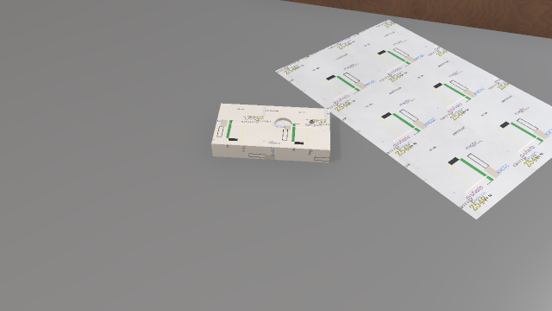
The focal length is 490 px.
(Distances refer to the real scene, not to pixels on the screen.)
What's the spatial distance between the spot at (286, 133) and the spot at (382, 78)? Roughly 17.3 cm.
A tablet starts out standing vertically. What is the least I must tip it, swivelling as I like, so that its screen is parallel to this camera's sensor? Roughly 45 deg.
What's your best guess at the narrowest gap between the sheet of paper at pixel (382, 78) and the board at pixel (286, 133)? Roughly 1.3 cm.
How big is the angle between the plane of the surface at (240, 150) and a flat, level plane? Roughly 90 deg.
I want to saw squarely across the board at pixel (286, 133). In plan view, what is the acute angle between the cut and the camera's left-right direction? Roughly 87 deg.
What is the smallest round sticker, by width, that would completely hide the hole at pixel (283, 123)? Roughly 1.9 cm.
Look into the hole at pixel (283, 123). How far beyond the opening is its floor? Roughly 0.3 cm.
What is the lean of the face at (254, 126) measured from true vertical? Roughly 90 deg.
